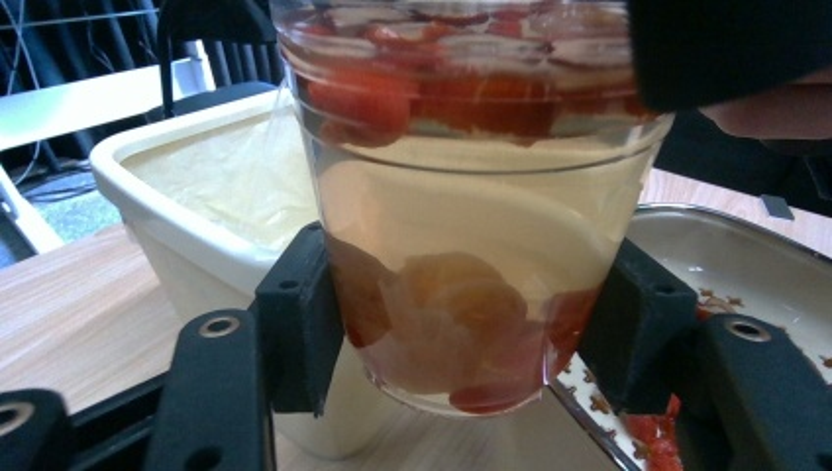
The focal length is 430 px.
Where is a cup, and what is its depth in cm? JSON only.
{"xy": [483, 134], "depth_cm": 5.6}
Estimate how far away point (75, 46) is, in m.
1.518
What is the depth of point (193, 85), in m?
1.699
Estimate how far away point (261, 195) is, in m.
0.300
